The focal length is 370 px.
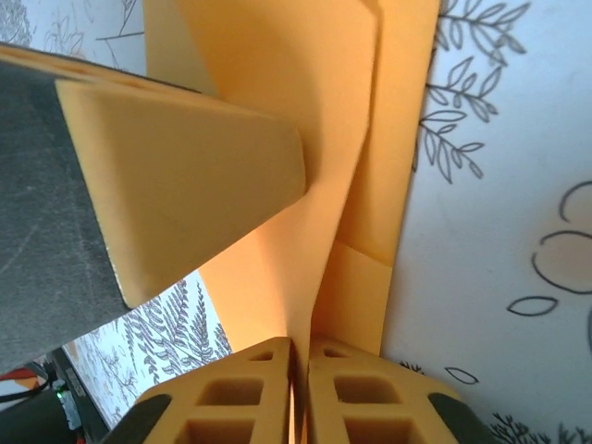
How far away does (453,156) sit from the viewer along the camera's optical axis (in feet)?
0.193

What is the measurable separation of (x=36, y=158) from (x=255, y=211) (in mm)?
34

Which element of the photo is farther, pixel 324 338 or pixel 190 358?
pixel 190 358

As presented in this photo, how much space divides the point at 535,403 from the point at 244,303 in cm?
7.6

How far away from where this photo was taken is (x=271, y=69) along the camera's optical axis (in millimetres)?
79

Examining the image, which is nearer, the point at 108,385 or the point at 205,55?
the point at 205,55

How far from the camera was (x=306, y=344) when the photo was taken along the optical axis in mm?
84

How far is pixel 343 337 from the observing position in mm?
85

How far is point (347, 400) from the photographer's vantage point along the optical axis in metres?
0.074

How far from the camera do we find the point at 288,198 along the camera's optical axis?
72 millimetres

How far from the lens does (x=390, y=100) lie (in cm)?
6.3

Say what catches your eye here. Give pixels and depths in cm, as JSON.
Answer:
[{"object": "sheet", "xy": [277, 74], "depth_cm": 7.8}]

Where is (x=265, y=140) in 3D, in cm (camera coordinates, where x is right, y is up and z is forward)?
(-0.6, 1.5, 6.5)

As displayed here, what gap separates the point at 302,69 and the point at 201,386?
64mm

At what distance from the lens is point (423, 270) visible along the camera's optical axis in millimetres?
67

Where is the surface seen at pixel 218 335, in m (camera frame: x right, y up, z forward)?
(-0.028, -0.041, 0.129)

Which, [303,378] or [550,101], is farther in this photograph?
[303,378]

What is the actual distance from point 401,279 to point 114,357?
0.236 meters
